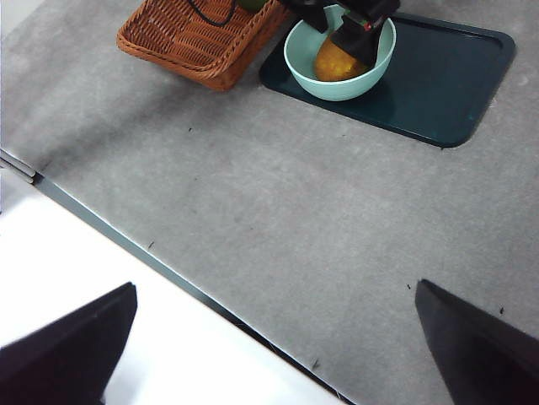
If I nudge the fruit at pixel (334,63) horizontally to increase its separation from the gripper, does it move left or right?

right

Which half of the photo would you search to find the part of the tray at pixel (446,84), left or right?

right

